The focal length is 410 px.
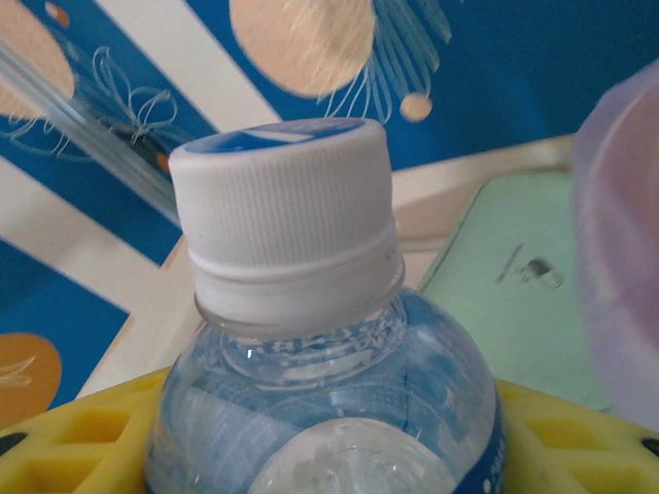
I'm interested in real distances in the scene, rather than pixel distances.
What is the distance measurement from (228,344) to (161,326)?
0.852 metres

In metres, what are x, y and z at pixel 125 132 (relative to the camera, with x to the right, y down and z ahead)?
(-0.369, -0.210, 0.733)

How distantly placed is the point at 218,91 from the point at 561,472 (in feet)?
1.935

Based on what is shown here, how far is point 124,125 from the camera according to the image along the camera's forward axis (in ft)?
2.347

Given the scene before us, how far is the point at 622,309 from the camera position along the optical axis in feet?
0.450

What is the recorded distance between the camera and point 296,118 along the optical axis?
55.0 cm

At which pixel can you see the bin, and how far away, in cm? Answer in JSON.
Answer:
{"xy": [623, 258], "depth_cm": 15.2}

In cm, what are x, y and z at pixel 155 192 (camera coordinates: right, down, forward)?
(-35.0, -11.0, 82.2)

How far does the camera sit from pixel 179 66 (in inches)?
21.52

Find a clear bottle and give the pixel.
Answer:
[300, 310]

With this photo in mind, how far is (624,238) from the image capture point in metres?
0.159

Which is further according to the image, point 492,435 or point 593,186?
point 593,186

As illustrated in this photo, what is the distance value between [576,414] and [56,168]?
2.733 feet

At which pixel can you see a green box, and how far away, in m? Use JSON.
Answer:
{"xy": [515, 279], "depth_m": 0.405}

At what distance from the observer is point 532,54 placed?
14.61 inches

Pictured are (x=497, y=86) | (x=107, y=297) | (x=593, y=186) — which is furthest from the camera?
(x=107, y=297)

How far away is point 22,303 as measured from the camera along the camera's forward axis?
2.146ft

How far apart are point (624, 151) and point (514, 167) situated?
0.316 meters

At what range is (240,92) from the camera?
54.6 centimetres

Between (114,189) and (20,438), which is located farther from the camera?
(114,189)
